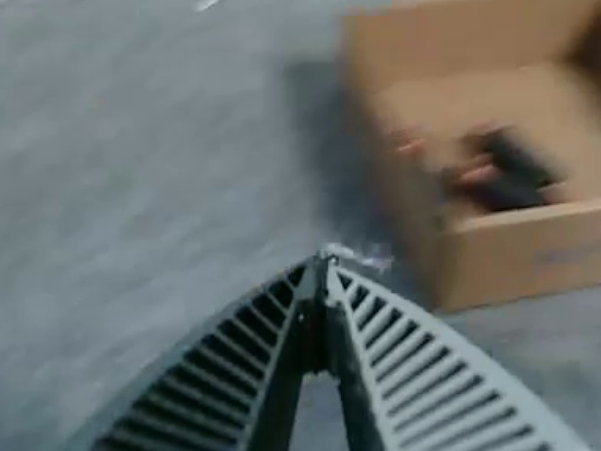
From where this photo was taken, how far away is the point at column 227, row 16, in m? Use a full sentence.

The point at column 227, row 16 has a depth from the camera of 0.449 meters.

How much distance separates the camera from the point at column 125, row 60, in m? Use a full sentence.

Measured from the camera, the point at column 125, row 60 is 0.412 meters away.

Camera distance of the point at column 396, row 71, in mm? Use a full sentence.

The range from the camera to the point at column 396, row 71 is 368 millimeters.

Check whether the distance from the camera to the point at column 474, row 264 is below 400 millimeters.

yes

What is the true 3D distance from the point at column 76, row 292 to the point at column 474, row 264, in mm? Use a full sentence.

Measured point to point, the point at column 76, row 292 and the point at column 474, row 264 are 158 millimeters apart.

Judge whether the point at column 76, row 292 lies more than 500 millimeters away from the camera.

no

